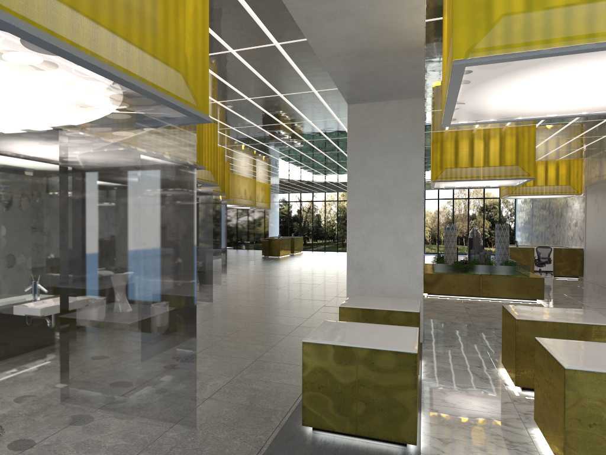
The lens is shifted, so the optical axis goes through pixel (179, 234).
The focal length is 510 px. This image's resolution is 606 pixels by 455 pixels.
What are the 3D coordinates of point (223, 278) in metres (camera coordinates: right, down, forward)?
(2.10, 2.09, 24.32)

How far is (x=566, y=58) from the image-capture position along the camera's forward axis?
479cm

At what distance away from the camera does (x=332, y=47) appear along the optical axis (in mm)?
7925

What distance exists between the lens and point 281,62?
33.9ft

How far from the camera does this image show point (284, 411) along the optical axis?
6970 millimetres

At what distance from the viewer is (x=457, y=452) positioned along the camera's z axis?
18.7 feet

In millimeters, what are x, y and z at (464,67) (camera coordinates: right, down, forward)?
(2822, -1654, 4998)

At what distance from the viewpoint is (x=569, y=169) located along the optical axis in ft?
82.2

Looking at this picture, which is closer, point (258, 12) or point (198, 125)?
point (258, 12)

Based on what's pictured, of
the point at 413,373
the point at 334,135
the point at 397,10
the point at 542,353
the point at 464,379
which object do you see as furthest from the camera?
the point at 334,135

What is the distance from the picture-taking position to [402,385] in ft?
18.8

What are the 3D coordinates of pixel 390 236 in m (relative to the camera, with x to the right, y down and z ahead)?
(4.73, 0.03, 11.35)

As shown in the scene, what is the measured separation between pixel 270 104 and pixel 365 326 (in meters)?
8.39

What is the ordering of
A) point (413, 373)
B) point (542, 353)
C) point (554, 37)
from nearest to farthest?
point (554, 37) < point (413, 373) < point (542, 353)

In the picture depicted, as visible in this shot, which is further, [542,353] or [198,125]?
[198,125]

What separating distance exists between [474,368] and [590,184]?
66.1ft

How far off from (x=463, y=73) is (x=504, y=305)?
18.1 ft

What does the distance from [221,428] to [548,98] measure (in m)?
5.79

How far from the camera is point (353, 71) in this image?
916cm

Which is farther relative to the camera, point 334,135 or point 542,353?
point 334,135

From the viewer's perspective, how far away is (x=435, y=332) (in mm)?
12156

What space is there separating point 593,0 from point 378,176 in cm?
709

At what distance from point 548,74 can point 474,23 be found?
1179 mm
